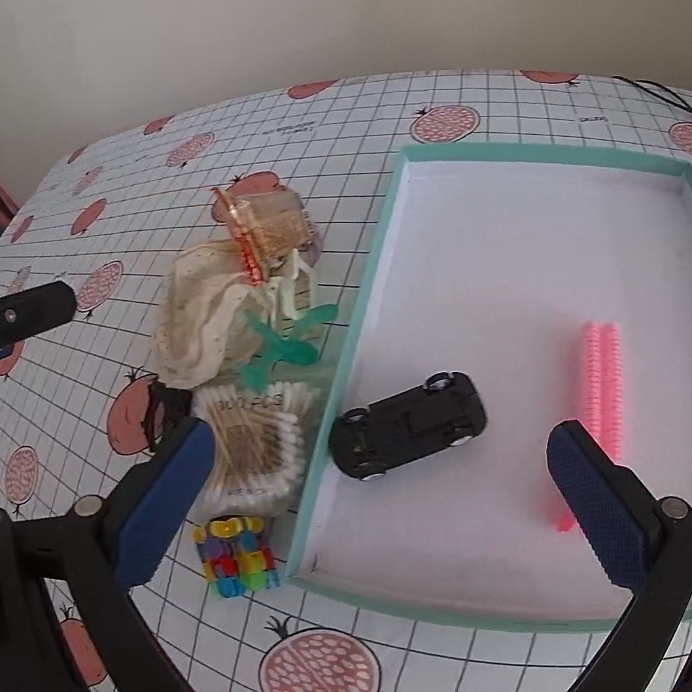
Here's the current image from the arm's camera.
Turning the photo upside down by flipping it top to bottom, on which side would the multicoloured block toy appear, left or right?
Left

If a plate must go to the right of both the multicoloured block toy and the black toy car in the image, which one must it go beside, the black toy car or the multicoloured block toy?
The black toy car

To crop the multicoloured block toy out of the photo while keeping the black toy car, which edge should you trim from: top or bottom?
Bottom

